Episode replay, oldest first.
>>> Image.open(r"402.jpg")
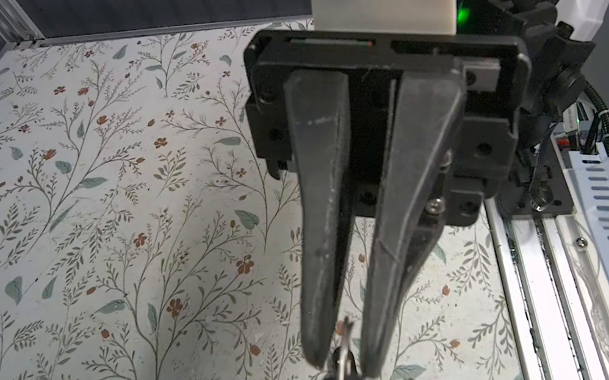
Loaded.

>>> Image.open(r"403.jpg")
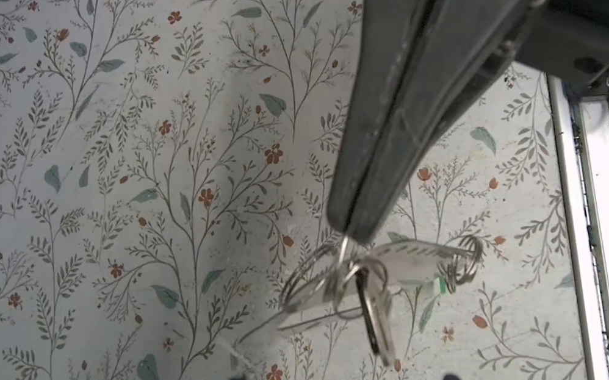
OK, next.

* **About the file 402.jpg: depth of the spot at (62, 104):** 0.62 m
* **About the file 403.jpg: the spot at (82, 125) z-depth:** 0.47 m
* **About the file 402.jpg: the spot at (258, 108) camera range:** 0.15 m
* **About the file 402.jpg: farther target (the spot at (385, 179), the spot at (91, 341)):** the spot at (91, 341)
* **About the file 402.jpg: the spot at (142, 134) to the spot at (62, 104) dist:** 0.15 m
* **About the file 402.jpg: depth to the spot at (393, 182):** 0.11 m
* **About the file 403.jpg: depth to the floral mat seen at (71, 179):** 0.46 m
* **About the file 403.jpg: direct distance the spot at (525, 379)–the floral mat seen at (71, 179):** 0.46 m
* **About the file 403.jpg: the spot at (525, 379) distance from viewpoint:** 0.29 m
